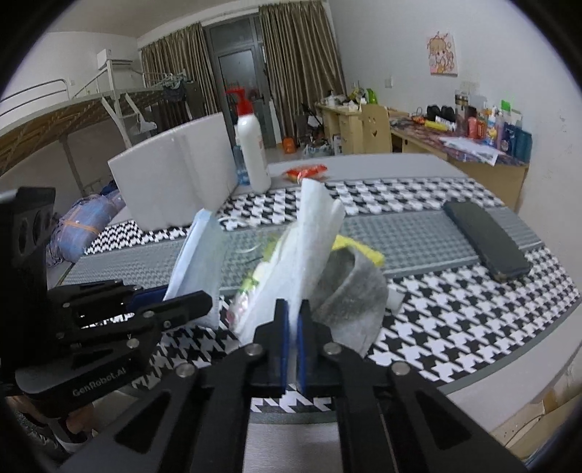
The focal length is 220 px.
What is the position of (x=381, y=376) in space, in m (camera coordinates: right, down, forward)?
(0.032, 0.045, 0.065)

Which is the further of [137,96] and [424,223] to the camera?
[137,96]

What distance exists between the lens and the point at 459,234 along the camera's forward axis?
23.7 centimetres

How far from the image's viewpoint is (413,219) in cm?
27.7

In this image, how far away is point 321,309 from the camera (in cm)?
13.8

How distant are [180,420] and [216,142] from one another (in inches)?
15.10

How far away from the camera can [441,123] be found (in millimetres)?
818

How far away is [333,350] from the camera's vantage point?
3.06 inches

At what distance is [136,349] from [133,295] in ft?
0.225

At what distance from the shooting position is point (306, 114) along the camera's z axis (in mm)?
2764

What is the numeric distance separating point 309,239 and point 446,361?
0.149 meters

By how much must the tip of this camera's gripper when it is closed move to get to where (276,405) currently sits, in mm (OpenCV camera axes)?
(-12, 77, 2)

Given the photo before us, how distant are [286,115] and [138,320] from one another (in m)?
3.750

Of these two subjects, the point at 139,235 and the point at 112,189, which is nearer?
the point at 139,235

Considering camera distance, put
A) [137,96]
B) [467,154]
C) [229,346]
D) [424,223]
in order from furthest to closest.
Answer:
1. [137,96]
2. [467,154]
3. [424,223]
4. [229,346]

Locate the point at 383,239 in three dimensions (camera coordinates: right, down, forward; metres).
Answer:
(0.112, -0.010, 0.253)

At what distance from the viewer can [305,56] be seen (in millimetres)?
2543

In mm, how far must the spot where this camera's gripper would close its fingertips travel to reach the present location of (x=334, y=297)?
29

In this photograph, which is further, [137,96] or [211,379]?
[137,96]

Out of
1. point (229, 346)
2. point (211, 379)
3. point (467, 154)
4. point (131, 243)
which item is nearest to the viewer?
point (211, 379)

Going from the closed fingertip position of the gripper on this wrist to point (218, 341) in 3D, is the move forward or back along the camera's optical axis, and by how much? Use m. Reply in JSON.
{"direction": "forward", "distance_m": 0.051}

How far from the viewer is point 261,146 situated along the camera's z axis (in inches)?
13.73

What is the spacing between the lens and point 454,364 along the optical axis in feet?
0.407

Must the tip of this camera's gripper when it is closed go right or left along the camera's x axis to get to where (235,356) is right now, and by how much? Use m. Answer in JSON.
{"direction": "left", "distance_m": 0.022}

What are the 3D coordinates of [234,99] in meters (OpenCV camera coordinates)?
(-0.959, -2.515, 3.102)

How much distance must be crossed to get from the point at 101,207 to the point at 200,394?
1.554 meters

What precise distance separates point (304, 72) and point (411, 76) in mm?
2219
